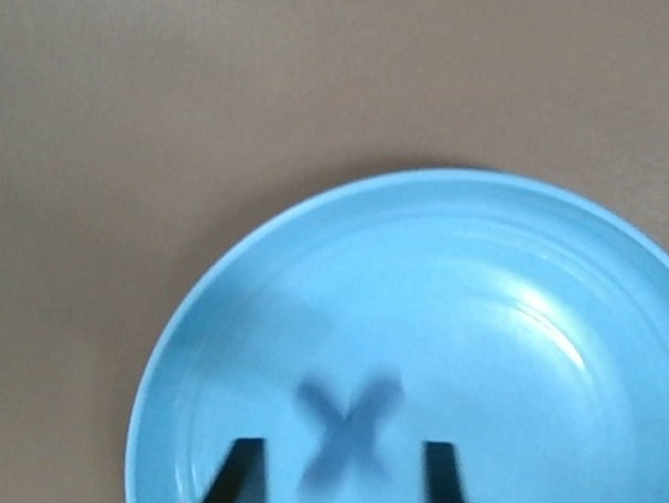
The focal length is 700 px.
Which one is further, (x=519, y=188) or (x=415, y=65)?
(x=415, y=65)

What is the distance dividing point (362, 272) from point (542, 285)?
60mm

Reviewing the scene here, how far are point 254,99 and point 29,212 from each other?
0.277ft

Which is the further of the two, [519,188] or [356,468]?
[356,468]

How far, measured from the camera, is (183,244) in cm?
23.7

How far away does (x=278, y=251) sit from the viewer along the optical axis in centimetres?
21.7

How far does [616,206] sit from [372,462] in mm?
120

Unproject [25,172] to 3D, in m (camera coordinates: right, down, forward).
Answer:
(-0.102, -0.026, 0.237)

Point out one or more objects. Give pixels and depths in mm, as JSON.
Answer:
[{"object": "plate", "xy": [614, 341], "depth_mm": 224}]

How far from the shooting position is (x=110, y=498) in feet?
0.82

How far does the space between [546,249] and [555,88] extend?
0.05 m

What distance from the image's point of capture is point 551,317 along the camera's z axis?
227mm

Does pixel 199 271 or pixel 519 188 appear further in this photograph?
pixel 199 271

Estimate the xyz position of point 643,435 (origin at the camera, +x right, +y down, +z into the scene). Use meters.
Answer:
(0.105, 0.063, 0.228)

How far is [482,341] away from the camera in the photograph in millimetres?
231

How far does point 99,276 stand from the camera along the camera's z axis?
0.24m

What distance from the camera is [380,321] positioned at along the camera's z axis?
229 mm

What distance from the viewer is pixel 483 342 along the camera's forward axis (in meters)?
0.23
